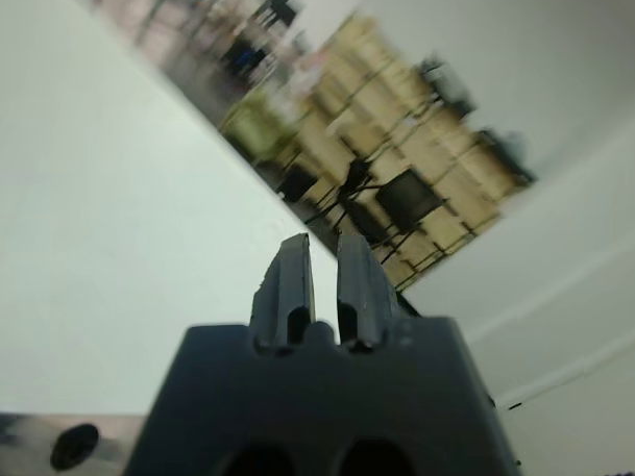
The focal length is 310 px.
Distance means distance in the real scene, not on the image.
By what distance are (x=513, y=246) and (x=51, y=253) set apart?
110.47 inches

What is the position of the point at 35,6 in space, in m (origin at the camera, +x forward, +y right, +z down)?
(0.524, -0.477, -0.392)

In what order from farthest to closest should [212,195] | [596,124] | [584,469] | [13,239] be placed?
[596,124] → [584,469] → [212,195] → [13,239]

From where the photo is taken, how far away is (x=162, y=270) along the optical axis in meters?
0.330

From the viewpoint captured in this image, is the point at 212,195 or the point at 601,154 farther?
the point at 601,154

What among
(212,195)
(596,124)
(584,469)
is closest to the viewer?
(212,195)

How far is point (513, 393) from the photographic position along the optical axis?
244.4 centimetres

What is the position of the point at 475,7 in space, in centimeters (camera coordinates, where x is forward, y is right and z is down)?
(270.1, 137.7, -200.3)

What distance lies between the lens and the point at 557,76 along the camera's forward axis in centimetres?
256.6

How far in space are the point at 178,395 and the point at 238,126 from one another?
2.715m

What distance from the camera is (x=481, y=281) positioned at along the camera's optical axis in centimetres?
251.1

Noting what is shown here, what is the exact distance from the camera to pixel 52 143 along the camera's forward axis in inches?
13.71

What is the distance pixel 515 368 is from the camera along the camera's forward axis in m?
2.439

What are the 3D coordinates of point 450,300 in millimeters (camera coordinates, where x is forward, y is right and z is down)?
(2606, 1150, 539)

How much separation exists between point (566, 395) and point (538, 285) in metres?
0.853

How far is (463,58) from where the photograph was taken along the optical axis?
2789 millimetres

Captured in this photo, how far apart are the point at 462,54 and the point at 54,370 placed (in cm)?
343.6

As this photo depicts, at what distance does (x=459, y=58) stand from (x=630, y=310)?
8.083 ft

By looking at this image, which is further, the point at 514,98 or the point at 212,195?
the point at 514,98

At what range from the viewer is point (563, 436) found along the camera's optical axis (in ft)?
7.017

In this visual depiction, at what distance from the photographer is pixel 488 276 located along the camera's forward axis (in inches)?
98.10

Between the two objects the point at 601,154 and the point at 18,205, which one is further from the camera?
the point at 601,154

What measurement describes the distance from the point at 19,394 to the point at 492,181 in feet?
10.461
